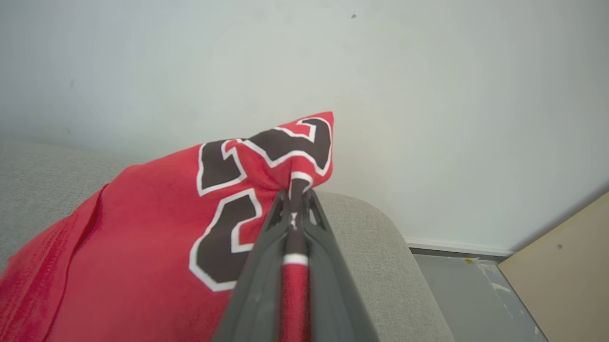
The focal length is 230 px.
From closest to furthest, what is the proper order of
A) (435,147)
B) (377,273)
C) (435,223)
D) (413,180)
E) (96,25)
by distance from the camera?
(377,273)
(96,25)
(435,147)
(413,180)
(435,223)

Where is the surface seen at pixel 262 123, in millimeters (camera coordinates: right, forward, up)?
(-71, 394, 109)

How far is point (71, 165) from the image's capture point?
0.754 ft

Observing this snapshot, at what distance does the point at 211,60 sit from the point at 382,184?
387 millimetres

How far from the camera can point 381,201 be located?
53.8cm

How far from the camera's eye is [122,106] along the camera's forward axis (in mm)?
356

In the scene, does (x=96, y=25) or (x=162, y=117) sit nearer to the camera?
(x=96, y=25)

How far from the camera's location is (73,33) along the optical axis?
289 mm

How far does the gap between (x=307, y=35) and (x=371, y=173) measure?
276 mm

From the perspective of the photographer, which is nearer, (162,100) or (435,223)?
(162,100)

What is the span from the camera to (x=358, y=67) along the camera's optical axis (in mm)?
349

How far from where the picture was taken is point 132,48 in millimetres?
308

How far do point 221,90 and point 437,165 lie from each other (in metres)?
0.434

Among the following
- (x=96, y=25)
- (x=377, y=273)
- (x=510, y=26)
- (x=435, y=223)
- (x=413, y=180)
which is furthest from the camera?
(x=435, y=223)

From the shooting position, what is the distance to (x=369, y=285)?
0.788ft

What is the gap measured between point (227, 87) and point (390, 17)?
0.818 feet

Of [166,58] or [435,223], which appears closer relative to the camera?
[166,58]

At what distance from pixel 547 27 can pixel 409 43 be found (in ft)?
0.687

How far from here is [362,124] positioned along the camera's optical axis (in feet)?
1.344

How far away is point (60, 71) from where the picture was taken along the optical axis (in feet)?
1.034

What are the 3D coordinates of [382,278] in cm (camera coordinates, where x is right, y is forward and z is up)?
(8.5, 25.3, -9.8)

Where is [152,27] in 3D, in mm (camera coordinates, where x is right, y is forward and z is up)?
(-198, 296, 210)

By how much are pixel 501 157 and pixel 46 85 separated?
0.821m
